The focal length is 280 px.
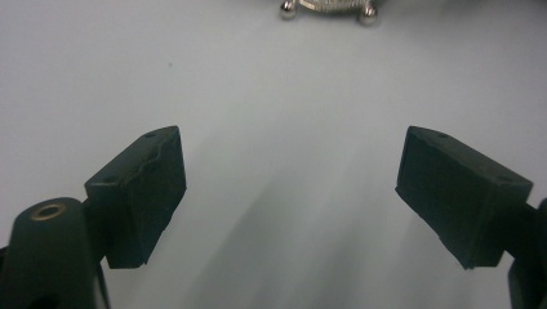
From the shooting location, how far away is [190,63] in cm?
18.1

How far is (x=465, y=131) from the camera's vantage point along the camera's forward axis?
0.476 ft

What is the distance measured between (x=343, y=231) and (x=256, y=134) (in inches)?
2.58

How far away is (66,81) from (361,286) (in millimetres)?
204

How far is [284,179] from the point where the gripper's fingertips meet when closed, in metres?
0.023

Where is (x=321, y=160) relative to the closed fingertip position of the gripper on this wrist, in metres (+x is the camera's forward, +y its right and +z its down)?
(0.027, 0.014, -0.003)

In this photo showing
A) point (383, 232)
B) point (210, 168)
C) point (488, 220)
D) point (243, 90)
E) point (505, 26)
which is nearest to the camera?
point (488, 220)

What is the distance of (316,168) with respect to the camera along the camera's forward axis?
0.137 m

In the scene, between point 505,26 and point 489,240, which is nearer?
point 489,240

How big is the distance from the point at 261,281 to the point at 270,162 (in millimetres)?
55

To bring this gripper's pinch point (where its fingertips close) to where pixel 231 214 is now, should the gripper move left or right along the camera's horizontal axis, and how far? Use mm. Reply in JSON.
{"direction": "left", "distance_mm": 29}

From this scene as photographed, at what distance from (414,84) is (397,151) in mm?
51

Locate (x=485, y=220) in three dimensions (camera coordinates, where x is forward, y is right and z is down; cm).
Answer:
(6.7, 5.2, 1.6)

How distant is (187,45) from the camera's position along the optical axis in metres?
0.191

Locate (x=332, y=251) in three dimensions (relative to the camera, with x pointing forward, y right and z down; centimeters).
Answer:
(11.6, 2.5, 4.1)

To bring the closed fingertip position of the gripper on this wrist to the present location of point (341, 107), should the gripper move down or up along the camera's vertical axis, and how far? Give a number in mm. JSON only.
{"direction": "up", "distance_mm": 33}

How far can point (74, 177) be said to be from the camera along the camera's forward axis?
0.457 feet

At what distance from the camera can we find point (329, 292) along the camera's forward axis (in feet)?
0.354

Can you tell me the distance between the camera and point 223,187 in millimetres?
134

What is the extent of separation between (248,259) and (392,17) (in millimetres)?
192

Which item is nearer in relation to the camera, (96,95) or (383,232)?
(383,232)

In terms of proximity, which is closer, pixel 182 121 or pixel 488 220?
pixel 488 220

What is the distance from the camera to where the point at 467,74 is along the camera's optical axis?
167mm

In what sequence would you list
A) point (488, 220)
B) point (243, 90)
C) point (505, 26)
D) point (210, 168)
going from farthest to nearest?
point (505, 26) > point (243, 90) > point (210, 168) > point (488, 220)

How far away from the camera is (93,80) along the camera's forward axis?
0.176 meters

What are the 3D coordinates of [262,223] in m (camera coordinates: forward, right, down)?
(0.124, -0.004, 0.031)

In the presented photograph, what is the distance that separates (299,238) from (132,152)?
75mm
